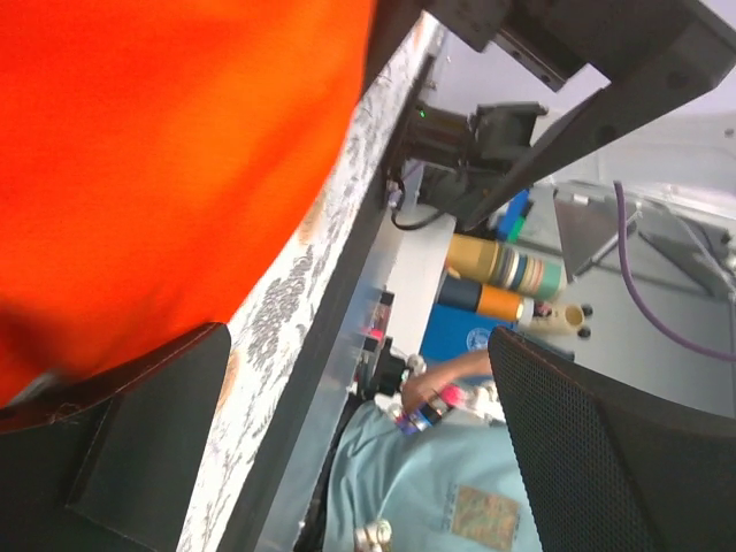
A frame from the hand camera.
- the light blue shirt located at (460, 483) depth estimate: 99 cm.
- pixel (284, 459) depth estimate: 40 cm.
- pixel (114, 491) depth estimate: 8 cm.
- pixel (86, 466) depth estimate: 7 cm.
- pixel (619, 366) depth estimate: 263 cm.
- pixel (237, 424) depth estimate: 23 cm.
